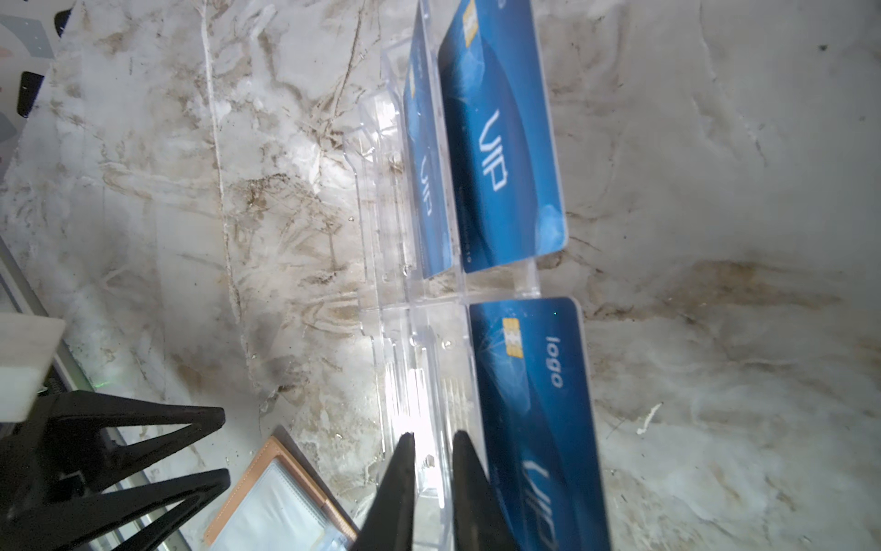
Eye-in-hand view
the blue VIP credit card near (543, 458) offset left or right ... Right: 30 millimeters
